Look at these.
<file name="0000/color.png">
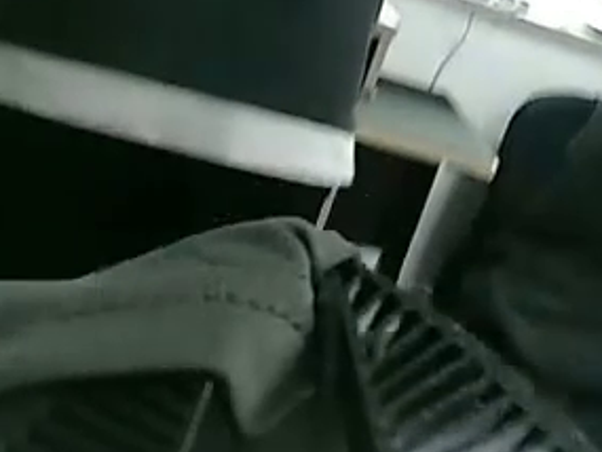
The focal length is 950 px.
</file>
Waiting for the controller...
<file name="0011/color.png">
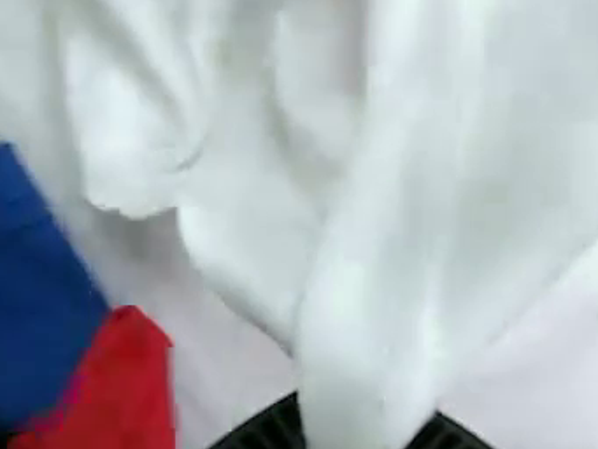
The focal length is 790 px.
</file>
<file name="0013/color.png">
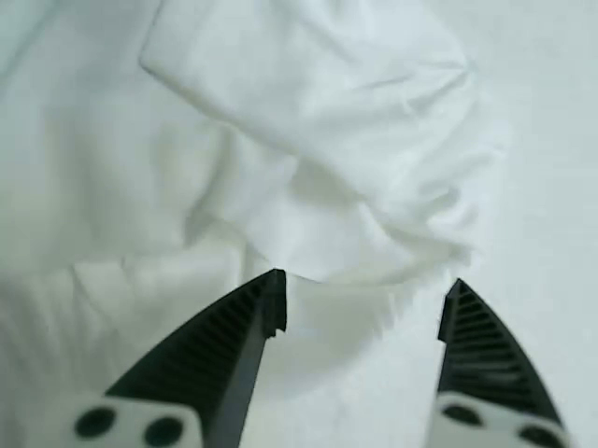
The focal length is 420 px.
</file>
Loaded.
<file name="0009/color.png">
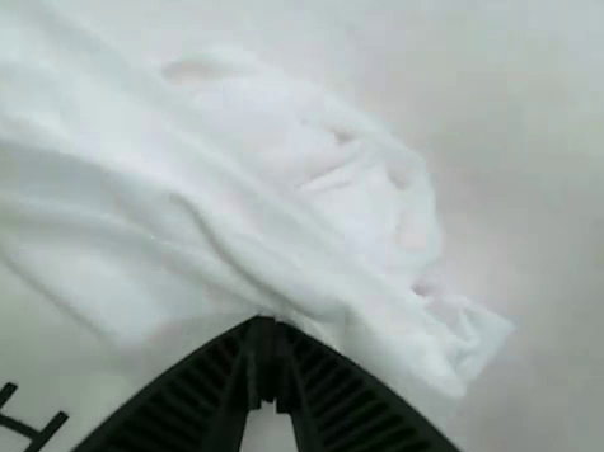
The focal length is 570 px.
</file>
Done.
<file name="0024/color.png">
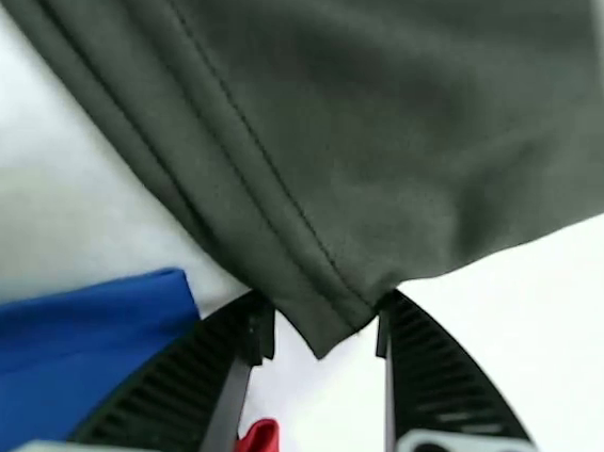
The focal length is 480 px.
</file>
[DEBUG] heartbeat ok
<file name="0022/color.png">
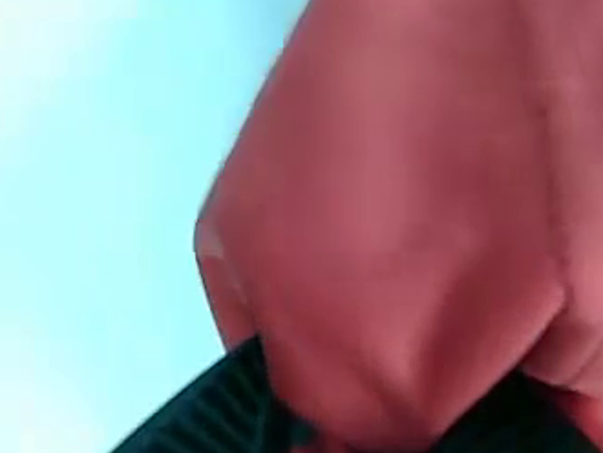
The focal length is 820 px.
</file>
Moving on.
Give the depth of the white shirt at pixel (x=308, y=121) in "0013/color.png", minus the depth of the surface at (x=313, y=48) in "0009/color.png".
0.1 ft.
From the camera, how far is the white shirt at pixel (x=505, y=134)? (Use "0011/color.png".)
~0.5 ft.
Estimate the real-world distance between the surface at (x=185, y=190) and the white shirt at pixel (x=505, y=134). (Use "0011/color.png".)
~0.2 ft.
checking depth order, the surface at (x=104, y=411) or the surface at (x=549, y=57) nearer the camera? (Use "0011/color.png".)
The surface at (x=549, y=57).
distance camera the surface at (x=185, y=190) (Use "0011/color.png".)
~0.6 ft.
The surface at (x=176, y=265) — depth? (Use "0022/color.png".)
~0.8 ft.
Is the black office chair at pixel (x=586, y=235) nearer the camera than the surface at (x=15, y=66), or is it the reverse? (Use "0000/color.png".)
The surface at (x=15, y=66).
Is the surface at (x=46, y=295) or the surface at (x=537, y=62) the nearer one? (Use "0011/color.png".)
The surface at (x=537, y=62).
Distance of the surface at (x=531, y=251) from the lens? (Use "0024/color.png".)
~0.4 ft.
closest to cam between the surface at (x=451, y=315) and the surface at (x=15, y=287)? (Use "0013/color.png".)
The surface at (x=451, y=315).
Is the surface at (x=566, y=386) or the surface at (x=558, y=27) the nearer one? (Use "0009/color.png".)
The surface at (x=558, y=27).
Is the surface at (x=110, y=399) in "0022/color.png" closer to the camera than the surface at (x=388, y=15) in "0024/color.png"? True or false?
False.
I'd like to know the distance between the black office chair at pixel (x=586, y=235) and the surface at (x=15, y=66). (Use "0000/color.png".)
~4.5 ft.
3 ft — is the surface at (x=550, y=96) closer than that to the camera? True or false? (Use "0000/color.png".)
False.
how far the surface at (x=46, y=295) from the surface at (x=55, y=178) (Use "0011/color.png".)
~0.1 ft.
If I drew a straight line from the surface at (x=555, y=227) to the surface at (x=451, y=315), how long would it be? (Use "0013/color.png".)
~0.3 ft.
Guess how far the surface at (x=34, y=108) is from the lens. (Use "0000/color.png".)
~2.8 ft.
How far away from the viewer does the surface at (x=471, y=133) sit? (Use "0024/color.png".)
~0.4 ft.
